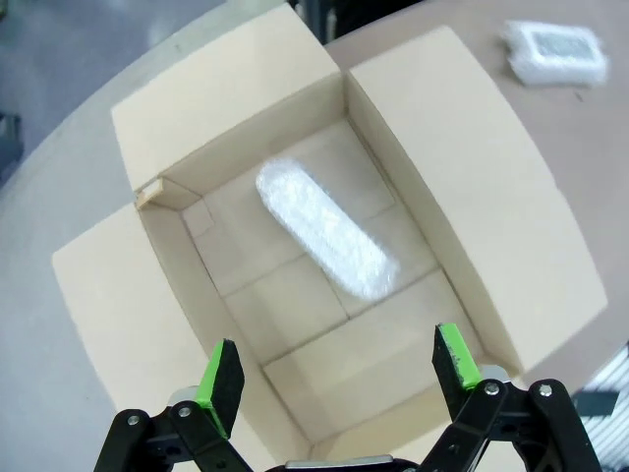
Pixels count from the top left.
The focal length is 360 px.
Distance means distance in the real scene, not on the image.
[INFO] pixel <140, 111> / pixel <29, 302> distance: 68 in
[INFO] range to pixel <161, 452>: 3 in
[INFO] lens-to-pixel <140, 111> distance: 13 in
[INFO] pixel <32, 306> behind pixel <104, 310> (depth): 43 in
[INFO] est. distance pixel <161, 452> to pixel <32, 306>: 77 in
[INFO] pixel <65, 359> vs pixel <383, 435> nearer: pixel <383, 435>
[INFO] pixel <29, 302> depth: 55 in
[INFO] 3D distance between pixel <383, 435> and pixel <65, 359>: 67 in
